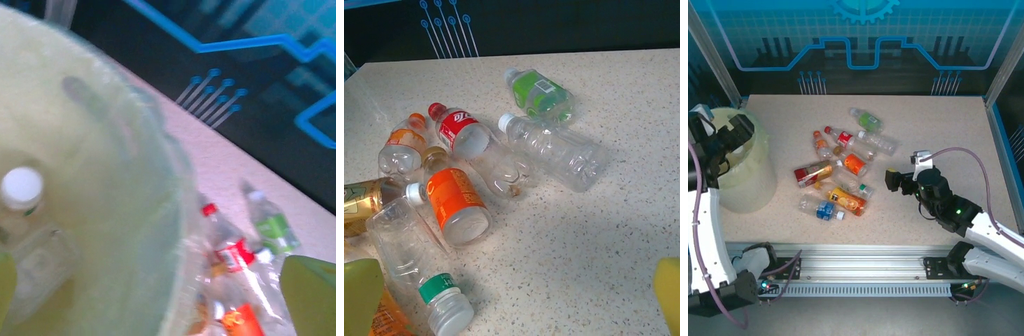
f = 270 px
**The gripper needs to line up with the white-capped bottle at <22, 188>; what side-to-side move does that take (metres)?**
left 0.126

**Approach-axis distance from fingertips to the white-capped bottle at <22, 188>, please. [metres] Number only.**
0.162

